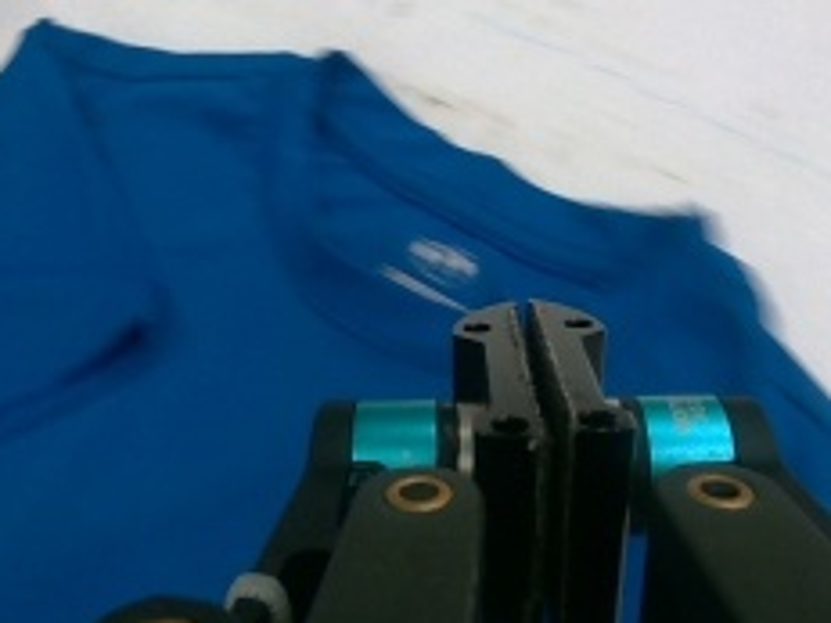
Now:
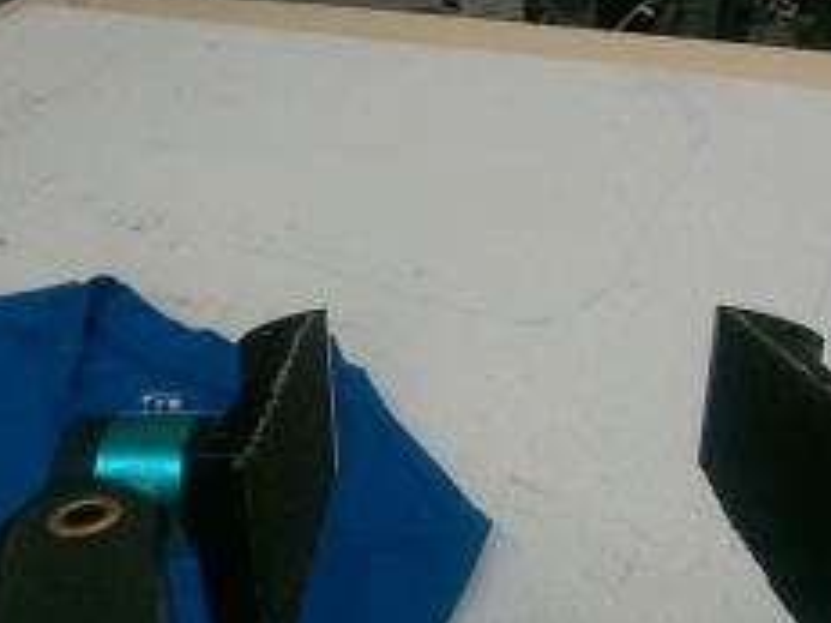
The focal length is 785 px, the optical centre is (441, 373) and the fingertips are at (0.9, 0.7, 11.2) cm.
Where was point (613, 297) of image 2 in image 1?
out of view
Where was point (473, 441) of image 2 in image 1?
out of view
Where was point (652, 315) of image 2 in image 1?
out of view
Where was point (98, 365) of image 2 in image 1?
[336, 183]
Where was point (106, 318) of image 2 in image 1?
[335, 113]
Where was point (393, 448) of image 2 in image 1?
[776, 377]
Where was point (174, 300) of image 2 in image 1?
[419, 95]
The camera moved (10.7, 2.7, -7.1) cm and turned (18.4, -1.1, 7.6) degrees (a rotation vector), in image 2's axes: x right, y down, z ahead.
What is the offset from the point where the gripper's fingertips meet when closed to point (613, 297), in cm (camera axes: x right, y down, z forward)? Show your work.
Match in image 1: out of view, so can't triangulate
Depth ≈ 29.4 cm
Right of the camera = (x − centre x) × depth / focal length = (613 − 441) × 29.4 / 785 = 6.4 cm
Down from the camera = (y − centre y) × depth / focal length = (297 − 373) × 29.4 / 785 = -2.8 cm
Offset = (right, down, depth) − fingertips = (6.4, -2.8, 29.4) − (0.9, 0.7, 11.2) = (5.5, -3.5, 18.2) cm
Would the fingertips close on that exact spot? no
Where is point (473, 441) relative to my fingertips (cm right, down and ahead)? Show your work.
Match in image 1: out of view, so can't triangulate
Depth ≈ 25.7 cm
Right of the camera = (x − centre x) × depth / focal length = (473 − 441) × 25.7 / 785 = 1.0 cm
Down from the camera = (y − centre y) × depth / focal length = (441 − 373) × 25.7 / 785 = 2.2 cm
Offset = (right, down, depth) − fingertips = (1.0, 2.2, 25.7) − (0.9, 0.7, 11.2) = (0.1, 1.5, 14.5) cm
Would the fingertips close on that exact spot? no
